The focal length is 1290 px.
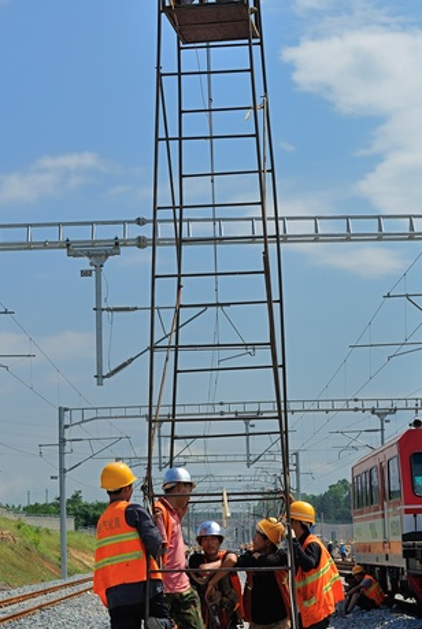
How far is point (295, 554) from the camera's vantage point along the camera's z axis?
9.34 meters

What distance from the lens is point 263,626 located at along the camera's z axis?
953cm

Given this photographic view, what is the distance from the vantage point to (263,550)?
9.58 metres

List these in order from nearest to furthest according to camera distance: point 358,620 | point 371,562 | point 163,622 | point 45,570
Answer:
point 163,622 → point 358,620 → point 371,562 → point 45,570

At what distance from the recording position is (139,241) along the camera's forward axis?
966 inches

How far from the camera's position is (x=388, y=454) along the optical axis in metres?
23.7

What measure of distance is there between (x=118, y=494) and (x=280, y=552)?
1.35m

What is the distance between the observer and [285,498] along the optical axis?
28.7 ft

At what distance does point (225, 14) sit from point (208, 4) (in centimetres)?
17

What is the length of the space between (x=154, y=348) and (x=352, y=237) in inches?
634

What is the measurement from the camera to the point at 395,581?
2429 cm

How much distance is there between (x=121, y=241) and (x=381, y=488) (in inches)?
268

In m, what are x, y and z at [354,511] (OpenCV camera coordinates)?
(3.23, 4.45, 29.26)

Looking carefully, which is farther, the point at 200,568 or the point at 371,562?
the point at 371,562

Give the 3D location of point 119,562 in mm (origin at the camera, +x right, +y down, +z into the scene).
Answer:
(-607, 1651, 8664)

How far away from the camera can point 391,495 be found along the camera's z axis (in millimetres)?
23412

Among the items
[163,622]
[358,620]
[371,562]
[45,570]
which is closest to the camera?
[163,622]

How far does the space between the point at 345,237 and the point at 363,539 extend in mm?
6806

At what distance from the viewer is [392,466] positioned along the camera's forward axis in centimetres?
2324

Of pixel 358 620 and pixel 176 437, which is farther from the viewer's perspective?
pixel 358 620

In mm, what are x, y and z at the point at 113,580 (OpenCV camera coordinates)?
(-654, 1775, 8692)

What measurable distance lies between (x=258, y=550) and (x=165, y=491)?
0.86 meters

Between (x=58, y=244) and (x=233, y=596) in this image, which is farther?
(x=58, y=244)
